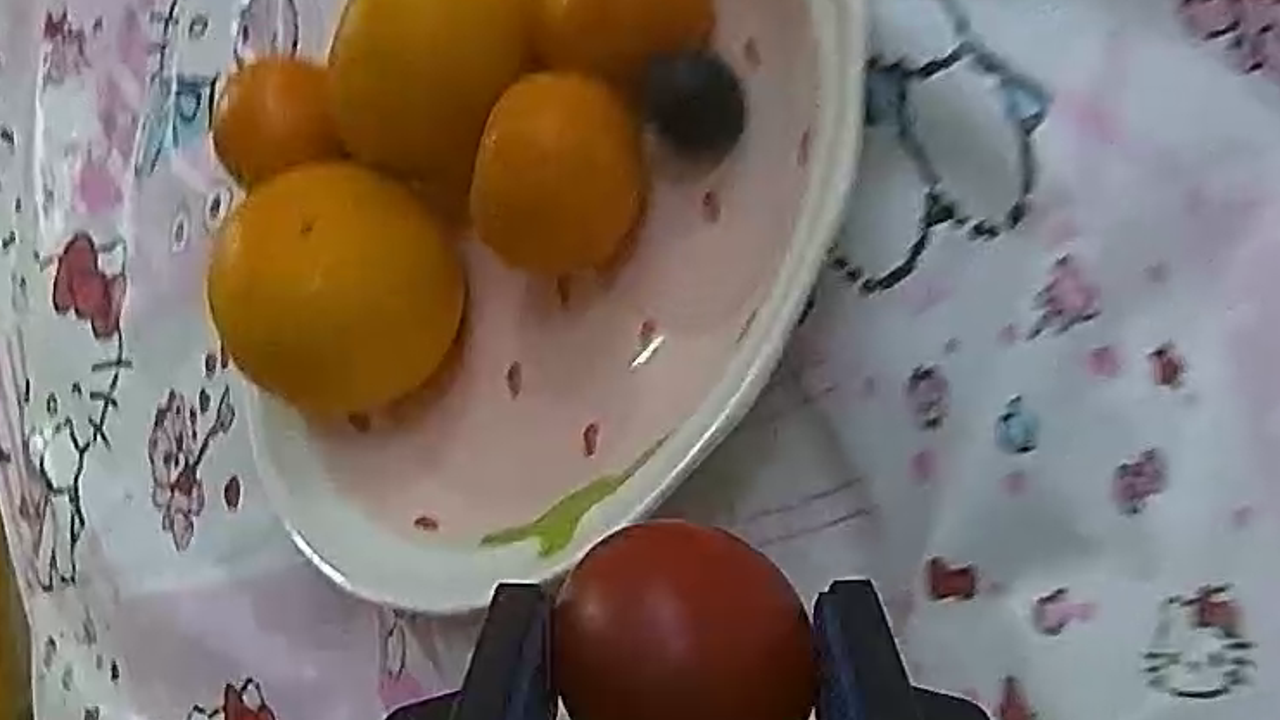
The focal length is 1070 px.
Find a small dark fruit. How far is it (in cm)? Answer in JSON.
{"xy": [693, 97], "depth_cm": 21.7}
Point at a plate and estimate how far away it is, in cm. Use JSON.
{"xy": [577, 401], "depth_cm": 23.7}
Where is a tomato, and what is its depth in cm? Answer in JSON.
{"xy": [684, 643], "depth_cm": 11.0}
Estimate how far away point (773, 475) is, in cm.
20.1
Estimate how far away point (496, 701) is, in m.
0.095
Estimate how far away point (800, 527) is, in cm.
19.6
